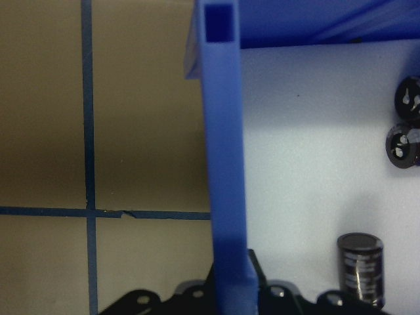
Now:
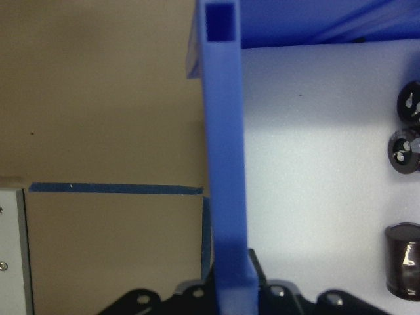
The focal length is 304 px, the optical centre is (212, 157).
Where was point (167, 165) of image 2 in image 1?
out of view
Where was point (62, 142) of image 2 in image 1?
out of view
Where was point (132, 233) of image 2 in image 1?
[3, 36]
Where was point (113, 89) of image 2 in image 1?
out of view
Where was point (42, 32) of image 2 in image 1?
out of view
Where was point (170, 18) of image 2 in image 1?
out of view
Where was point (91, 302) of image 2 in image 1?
out of view
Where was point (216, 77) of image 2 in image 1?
moved
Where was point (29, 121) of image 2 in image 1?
out of view
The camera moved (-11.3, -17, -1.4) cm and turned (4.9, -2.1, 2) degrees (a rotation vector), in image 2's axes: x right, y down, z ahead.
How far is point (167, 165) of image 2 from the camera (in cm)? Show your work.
Same point in image 1: out of view, so can't triangulate
Depth by eye ≈ 32.1 cm
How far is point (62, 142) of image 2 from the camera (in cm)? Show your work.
Same point in image 1: out of view, so can't triangulate
Depth by eye ≈ 30.9 cm
